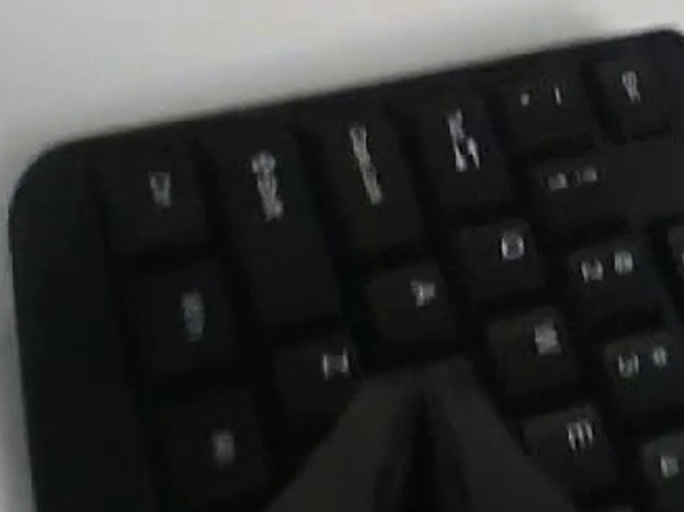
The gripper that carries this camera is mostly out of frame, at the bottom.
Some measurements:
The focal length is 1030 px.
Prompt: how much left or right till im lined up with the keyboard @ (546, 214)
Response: Right 2.6 cm.

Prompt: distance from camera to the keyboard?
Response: About 19.5 cm.

